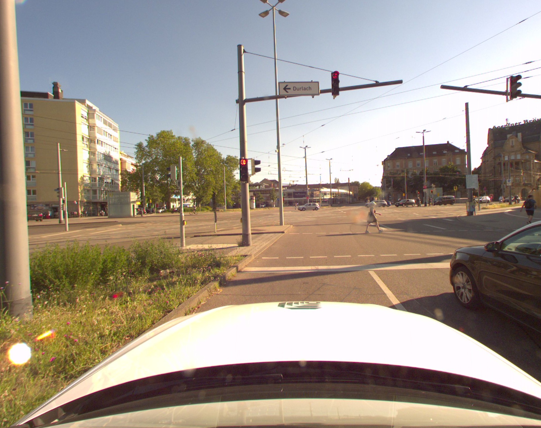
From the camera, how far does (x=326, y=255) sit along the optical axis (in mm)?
7556

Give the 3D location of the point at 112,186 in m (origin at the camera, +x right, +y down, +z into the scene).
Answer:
(-37.88, -6.73, 67.33)

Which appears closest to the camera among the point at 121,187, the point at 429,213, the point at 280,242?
the point at 280,242

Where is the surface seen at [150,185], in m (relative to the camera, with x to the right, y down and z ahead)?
(-28.05, -6.77, 64.78)

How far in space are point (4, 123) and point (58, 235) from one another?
1735cm

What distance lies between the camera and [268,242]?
1026 centimetres

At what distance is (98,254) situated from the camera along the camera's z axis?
5.49 m

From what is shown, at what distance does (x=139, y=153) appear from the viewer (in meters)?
65.4

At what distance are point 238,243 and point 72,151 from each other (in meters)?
59.7

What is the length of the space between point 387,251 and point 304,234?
5445mm

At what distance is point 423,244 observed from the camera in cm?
892

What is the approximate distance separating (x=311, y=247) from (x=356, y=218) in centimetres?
1539

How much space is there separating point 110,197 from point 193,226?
32.3 m

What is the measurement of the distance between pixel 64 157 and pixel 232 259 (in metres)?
62.7

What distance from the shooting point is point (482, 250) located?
308 centimetres

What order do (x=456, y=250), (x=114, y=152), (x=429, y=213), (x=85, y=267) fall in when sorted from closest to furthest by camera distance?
(x=456, y=250)
(x=85, y=267)
(x=429, y=213)
(x=114, y=152)

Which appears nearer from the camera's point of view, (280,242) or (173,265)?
(173,265)

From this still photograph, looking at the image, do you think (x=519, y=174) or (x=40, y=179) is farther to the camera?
(x=519, y=174)

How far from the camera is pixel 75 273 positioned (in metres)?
5.35

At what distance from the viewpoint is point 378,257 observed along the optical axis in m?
7.10

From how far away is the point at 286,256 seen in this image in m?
7.60

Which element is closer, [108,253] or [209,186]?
[108,253]

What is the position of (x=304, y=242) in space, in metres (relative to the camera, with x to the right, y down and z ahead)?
(1.40, 1.10, 10.22)
